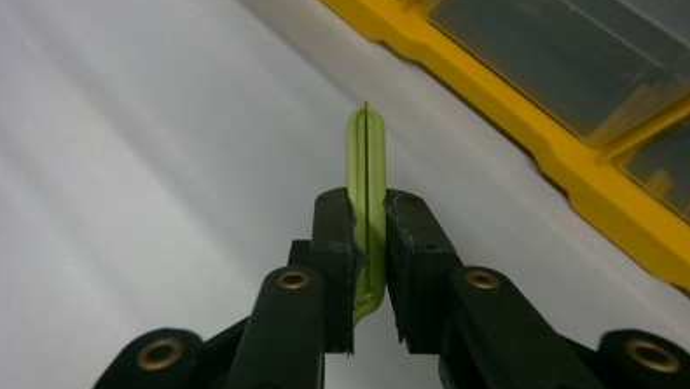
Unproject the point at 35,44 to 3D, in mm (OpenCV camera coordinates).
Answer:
(-175, -85, 210)

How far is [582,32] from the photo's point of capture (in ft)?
0.49

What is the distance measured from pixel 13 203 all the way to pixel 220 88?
0.379 feet

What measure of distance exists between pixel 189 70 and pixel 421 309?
19.3 cm

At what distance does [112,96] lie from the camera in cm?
20.1

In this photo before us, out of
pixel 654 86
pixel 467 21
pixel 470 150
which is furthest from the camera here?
pixel 470 150

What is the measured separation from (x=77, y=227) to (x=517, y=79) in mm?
221

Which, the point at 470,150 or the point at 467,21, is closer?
the point at 467,21

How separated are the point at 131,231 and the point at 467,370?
167 mm

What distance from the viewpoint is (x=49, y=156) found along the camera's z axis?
187 millimetres

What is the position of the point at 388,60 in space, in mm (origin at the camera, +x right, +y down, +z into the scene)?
(25, -78, 221)

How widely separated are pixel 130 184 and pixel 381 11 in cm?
15.8

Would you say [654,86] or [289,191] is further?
[289,191]

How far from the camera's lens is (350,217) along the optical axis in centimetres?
8.3

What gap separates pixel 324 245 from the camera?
0.07m

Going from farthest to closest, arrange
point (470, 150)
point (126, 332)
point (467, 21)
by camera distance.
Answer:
point (470, 150)
point (467, 21)
point (126, 332)

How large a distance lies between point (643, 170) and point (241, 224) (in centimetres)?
18.0

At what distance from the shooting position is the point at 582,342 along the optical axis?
0.17 metres

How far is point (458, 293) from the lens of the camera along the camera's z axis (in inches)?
2.52

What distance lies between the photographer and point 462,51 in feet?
0.64

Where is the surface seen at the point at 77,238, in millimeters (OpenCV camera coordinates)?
(-126, 21, 174)

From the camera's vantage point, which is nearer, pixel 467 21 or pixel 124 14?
pixel 467 21

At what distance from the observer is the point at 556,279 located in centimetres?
18.2
